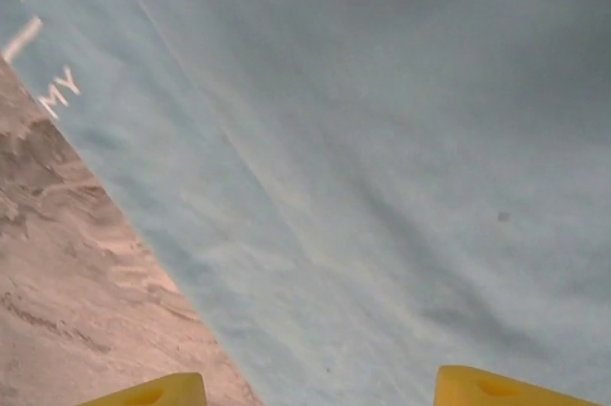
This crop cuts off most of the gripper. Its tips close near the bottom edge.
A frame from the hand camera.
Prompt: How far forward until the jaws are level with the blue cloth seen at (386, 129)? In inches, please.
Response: 3.6 inches

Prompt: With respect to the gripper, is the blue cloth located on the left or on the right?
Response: right

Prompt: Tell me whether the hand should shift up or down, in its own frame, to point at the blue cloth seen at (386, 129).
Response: up

